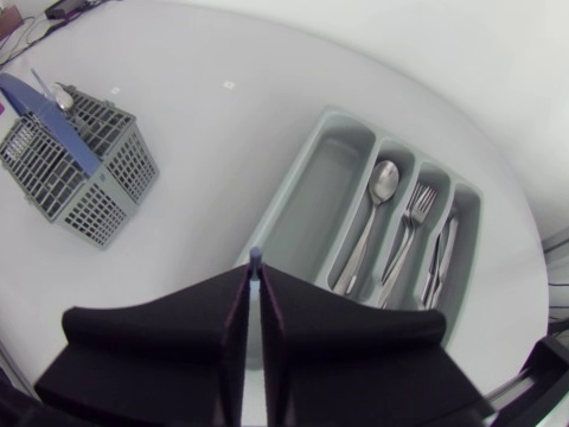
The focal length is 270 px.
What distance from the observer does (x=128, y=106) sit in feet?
1.315

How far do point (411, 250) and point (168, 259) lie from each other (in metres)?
0.323

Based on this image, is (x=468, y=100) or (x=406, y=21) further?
(x=468, y=100)

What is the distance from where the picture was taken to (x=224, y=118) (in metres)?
0.406

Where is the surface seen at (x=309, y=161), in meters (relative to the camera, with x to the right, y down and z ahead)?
(0.037, -0.074, 0.385)

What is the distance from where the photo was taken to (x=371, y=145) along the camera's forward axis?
350 millimetres

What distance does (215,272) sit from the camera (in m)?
0.314

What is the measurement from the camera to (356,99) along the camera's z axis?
45.6cm

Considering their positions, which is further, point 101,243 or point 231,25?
point 231,25

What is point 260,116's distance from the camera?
41.3 cm

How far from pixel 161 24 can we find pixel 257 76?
0.363 meters

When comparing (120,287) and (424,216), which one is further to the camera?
(424,216)

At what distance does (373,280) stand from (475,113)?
0.516m

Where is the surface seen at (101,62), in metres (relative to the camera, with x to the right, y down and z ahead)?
(-0.423, -0.355, 0.450)

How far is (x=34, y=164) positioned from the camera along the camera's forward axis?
210mm

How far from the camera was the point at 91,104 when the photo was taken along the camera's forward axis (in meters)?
0.251

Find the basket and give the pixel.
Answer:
(68,160)

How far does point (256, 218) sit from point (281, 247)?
4.9 centimetres
